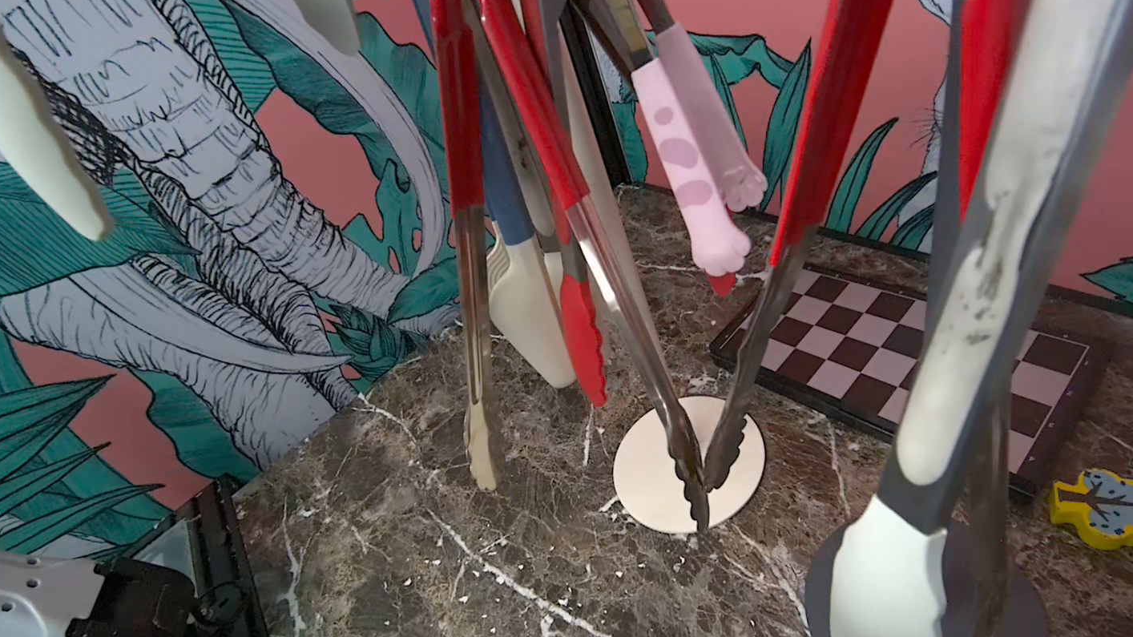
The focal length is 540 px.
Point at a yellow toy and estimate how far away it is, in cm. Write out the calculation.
Position in the image: (1109, 506)
Endpoints: (1093, 547), (1119, 476)
Size in pixels = √((1119 - 1093)² + (547 - 476)²) = 76 px
Actual size ≈ 5.0 cm
Distance = focal length · actual size / size in pixels = 540 · 5.0 / 76 = 35.5 cm
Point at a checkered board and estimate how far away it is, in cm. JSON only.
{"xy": [841, 356], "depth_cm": 48.1}
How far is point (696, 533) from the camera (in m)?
0.451
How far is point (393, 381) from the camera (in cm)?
73.6
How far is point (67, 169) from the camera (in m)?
0.165
